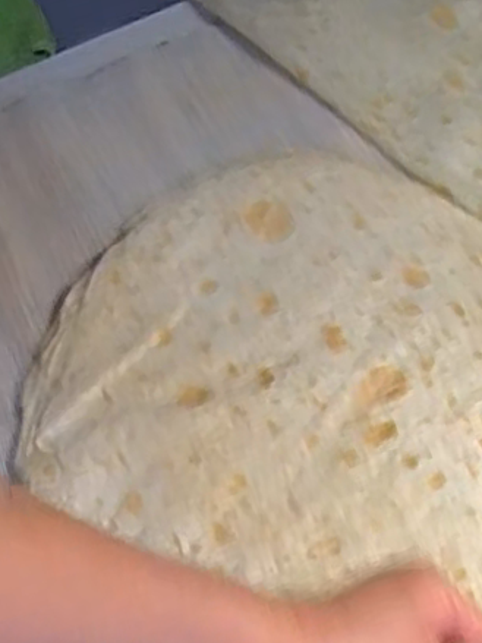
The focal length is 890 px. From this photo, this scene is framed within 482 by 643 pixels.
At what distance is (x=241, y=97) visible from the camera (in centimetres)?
66.7

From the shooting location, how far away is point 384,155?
2.040ft

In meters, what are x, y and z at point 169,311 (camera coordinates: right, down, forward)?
(-0.045, -0.006, 0.570)

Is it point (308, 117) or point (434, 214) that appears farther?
point (308, 117)

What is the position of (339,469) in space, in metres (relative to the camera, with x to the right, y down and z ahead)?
(0.056, 0.084, 0.506)

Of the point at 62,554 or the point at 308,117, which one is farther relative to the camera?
the point at 308,117

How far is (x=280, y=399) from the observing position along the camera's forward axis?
0.53m

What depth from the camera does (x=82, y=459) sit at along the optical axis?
52.9cm

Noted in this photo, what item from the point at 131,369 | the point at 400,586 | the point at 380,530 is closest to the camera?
the point at 400,586

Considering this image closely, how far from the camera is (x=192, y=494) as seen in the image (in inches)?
20.05

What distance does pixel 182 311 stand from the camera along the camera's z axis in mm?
569

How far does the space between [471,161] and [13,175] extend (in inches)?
12.85

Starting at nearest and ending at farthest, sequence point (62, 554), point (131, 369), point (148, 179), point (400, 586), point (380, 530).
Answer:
point (62, 554), point (400, 586), point (380, 530), point (131, 369), point (148, 179)

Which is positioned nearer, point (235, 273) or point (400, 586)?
point (400, 586)

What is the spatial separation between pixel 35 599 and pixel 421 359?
0.938 ft

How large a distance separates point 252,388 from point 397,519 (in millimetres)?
114

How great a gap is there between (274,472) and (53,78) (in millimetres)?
373

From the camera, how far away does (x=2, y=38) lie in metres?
0.74

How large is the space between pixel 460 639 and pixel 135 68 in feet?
1.60

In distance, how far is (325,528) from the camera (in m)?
0.50

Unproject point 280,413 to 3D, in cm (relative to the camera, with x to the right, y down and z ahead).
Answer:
(2.4, 5.5, 52.7)

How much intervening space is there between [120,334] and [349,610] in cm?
24.4

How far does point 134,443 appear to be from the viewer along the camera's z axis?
0.53 meters
